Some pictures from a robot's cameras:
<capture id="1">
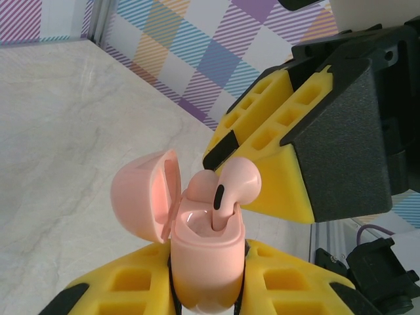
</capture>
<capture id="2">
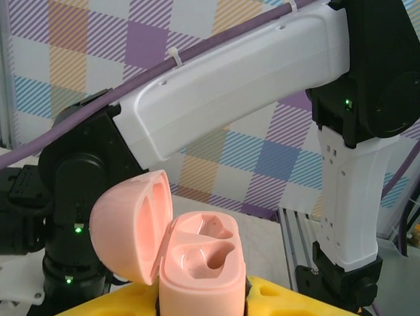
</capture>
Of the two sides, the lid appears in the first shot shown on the left.
